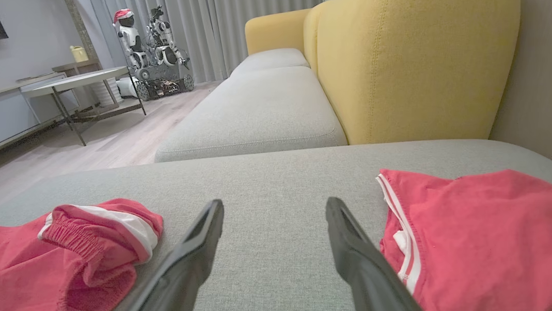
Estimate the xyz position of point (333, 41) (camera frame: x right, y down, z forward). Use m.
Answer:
(0.202, -0.395, 0.943)

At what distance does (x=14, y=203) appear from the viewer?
47.9 centimetres

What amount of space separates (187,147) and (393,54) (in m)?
0.547

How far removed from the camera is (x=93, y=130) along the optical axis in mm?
2333

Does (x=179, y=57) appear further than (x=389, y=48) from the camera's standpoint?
Yes

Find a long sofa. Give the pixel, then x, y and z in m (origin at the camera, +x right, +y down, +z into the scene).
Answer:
(270, 109), at (-0.017, -0.142, 0.822)

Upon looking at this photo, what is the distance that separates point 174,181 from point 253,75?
1.111 meters

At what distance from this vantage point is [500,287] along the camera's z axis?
18.6 centimetres

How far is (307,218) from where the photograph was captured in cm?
31.1

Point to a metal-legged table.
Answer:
(79, 79)

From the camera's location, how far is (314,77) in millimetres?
1349

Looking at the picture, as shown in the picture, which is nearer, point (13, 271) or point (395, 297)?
point (395, 297)

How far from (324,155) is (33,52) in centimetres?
349.4

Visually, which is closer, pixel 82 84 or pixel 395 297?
pixel 395 297

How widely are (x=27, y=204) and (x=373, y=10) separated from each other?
787 mm

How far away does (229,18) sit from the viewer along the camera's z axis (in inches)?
141.15

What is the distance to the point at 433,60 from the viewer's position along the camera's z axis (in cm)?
52.9

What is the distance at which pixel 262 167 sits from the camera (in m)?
0.453

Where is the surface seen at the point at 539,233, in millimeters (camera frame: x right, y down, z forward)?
(243, 70, 220)
